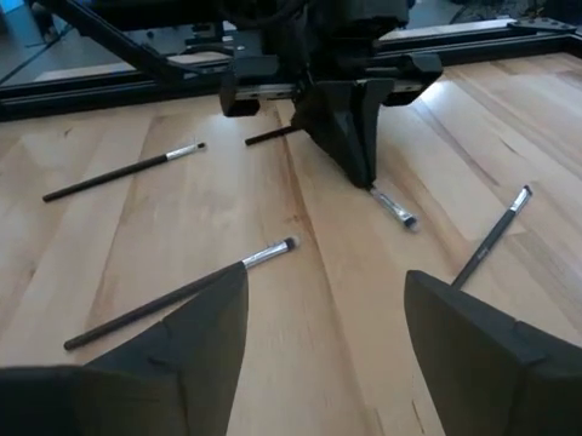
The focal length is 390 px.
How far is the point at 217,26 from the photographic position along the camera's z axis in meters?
0.71

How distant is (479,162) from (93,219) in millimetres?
303

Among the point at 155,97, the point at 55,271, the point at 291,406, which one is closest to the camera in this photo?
the point at 291,406

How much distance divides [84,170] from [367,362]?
0.976ft

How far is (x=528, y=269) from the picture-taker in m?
0.23

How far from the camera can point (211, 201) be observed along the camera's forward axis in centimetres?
29.9

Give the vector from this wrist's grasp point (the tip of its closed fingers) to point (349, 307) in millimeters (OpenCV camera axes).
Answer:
(21, 30, 105)

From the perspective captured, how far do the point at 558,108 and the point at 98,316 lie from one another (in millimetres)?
435

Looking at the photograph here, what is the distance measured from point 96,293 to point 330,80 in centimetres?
22.8

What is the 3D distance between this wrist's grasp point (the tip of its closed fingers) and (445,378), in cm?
3.7

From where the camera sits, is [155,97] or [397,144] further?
[155,97]

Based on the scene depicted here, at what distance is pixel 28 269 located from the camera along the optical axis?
25.7 cm

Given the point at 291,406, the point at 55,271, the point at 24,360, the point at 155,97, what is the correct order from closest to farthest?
the point at 291,406, the point at 24,360, the point at 55,271, the point at 155,97

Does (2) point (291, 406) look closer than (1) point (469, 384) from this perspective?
No

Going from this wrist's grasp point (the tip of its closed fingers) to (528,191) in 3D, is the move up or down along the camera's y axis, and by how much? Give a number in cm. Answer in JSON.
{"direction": "up", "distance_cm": 3.8}

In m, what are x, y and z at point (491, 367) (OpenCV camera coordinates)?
(0.035, 0.026, 0.068)

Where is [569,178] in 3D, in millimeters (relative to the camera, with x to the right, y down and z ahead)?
(208, -29, 290)

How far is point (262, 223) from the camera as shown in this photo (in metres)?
0.28

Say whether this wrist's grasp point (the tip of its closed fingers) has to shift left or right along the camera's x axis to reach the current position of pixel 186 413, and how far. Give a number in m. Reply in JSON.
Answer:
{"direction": "left", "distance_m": 0.027}

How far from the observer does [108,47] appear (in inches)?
16.94

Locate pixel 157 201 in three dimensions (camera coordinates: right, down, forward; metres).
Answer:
(-0.104, -0.013, 0.304)

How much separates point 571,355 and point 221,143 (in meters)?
0.34

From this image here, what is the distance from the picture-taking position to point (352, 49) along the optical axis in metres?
0.31

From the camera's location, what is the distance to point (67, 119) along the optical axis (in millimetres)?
444

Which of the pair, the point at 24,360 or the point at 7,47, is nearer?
the point at 24,360

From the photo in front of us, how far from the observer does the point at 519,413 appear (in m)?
0.06

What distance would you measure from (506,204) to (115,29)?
422 mm
